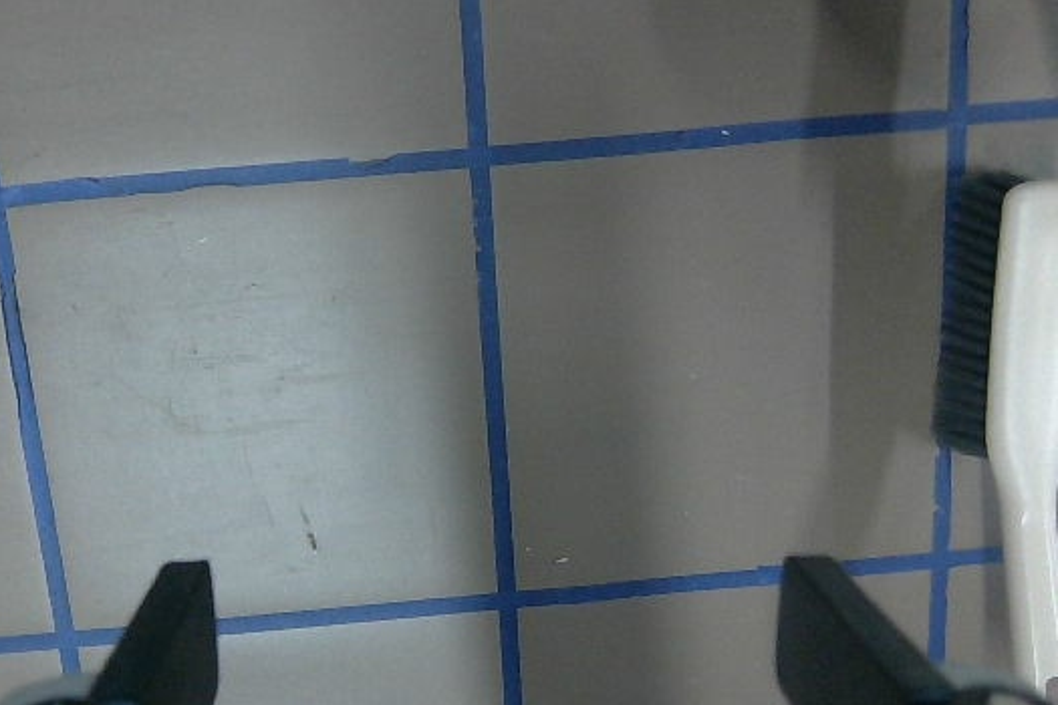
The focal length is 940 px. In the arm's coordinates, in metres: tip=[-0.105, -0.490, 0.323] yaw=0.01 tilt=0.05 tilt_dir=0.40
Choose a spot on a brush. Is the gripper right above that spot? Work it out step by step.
Brush: pixel (998, 361)
Spot straight below the gripper: (434, 306)
Gap right in the picture ≈ 0.264 m
Gap up in the picture ≈ -0.026 m
Picture right, in the arm's axes = (cos(yaw), sin(yaw)) = (cos(0.01), sin(0.01)) = (1.000, 0.010)
Picture up, in the arm's axes = (-sin(yaw), cos(yaw)) = (-0.010, 1.000)
Move = gap right · picture right + gap up · picture up = 0.264 · (1.000, 0.010) + (-0.026) · (-0.010, 1.000) = (0.264, -0.023) m
New position = tip + move = (-0.105, -0.490) + (0.264, -0.023) = (0.159, -0.513) m
Distance to move = √(0.264² + (-0.023)²) = 0.265 m
Lined up (within 0.02 m)? 0.265 ≥ 0.02, so no
